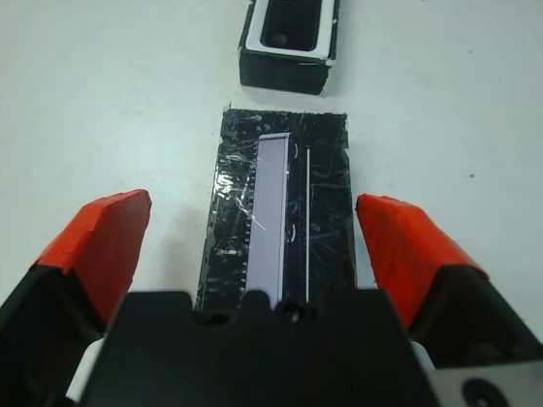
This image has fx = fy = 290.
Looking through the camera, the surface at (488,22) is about 0.200 m away.
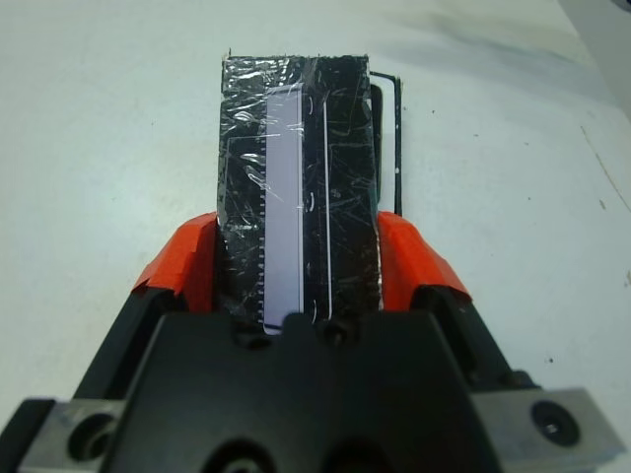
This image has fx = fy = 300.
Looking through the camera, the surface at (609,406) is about 0.116 m away.
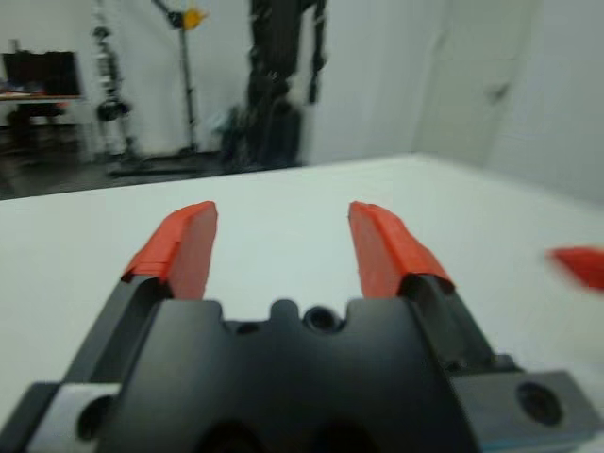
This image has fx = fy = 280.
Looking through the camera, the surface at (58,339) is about 0.220 m away.
